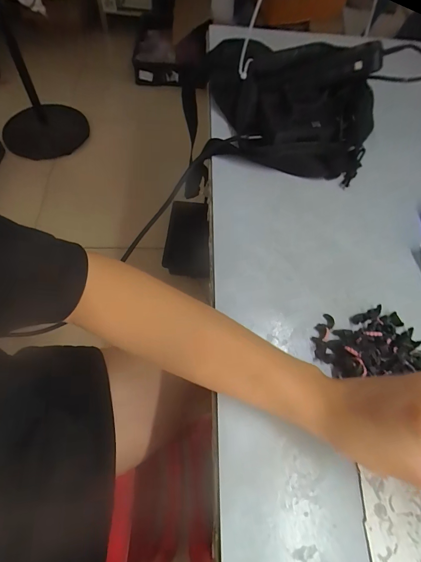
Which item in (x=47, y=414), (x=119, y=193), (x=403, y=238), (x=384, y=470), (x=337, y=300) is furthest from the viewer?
(x=119, y=193)

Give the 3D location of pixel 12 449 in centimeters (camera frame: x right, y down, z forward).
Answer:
(-31.1, 26.4, 48.4)

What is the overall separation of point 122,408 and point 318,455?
0.247 meters

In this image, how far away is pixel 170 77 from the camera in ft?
5.280

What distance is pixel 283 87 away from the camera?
35.3 cm

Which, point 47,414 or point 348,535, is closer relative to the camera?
point 348,535

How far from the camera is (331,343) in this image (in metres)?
0.283

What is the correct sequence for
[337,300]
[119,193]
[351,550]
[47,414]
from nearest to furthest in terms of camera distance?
1. [351,550]
2. [337,300]
3. [47,414]
4. [119,193]

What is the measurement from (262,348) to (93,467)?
1.460ft

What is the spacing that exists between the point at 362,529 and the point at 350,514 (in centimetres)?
1.1

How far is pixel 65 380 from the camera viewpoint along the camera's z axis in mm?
505

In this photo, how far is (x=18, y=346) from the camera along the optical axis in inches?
15.93

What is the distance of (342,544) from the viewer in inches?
8.50

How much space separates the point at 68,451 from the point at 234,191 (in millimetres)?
492

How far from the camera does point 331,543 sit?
0.216 meters

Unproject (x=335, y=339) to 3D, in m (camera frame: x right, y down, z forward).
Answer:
(0.116, 0.054, 0.286)

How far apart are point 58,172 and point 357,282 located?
159.6cm

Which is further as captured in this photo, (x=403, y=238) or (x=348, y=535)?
(x=403, y=238)

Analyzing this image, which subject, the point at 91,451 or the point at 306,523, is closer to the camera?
the point at 306,523

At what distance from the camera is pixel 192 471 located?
2.687 ft

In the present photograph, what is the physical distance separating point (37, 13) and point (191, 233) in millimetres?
1636

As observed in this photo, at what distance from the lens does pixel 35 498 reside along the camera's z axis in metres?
0.481

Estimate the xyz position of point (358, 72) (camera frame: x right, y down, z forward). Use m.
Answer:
(0.171, -0.241, 0.356)
